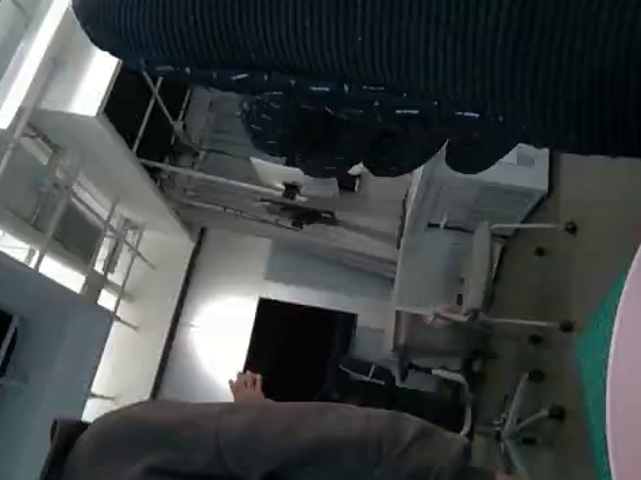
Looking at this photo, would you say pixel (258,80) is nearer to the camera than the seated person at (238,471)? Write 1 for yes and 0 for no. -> 1
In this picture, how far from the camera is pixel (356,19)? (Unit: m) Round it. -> 0.08 metres
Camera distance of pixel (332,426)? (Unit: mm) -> 681 millimetres
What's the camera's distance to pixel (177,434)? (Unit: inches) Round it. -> 26 inches
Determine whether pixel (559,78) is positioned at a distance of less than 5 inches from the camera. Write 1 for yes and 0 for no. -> 1
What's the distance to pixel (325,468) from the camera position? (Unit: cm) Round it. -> 66 centimetres
